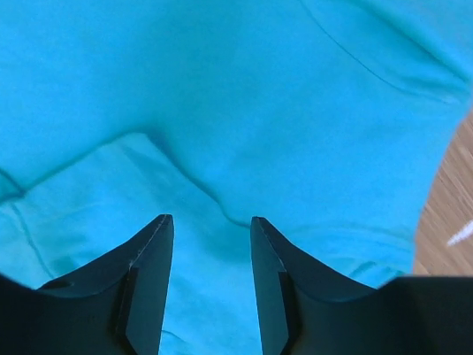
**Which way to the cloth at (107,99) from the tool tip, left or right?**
Left!

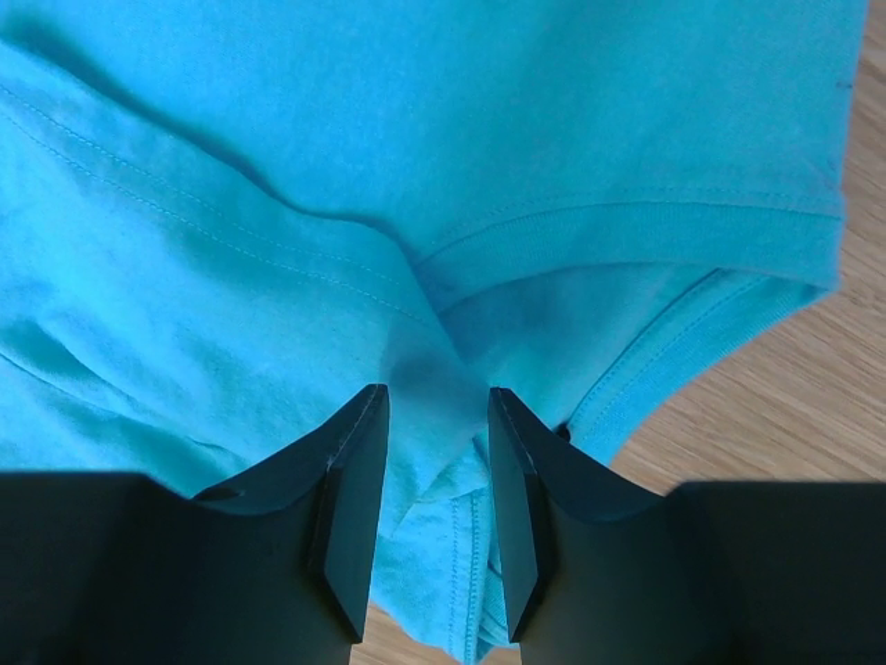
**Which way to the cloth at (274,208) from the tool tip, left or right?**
Left!

